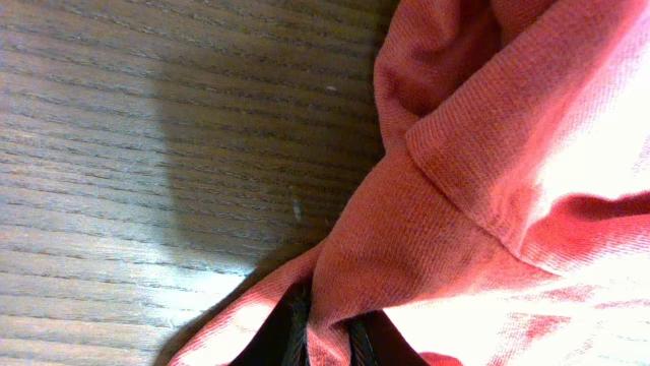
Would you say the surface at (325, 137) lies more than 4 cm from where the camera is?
yes
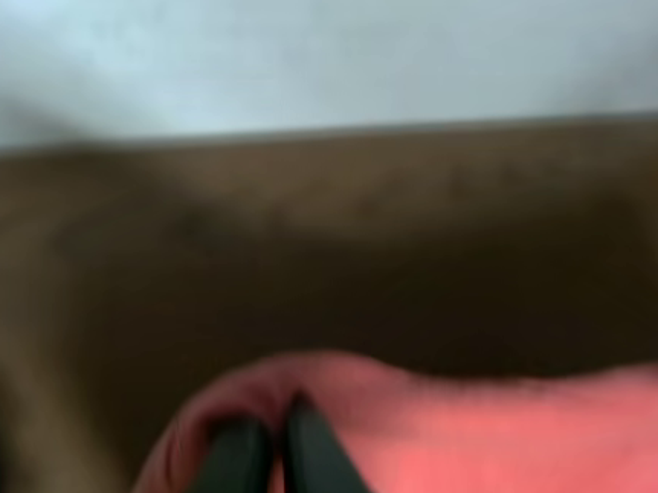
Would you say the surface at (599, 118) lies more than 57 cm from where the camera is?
yes
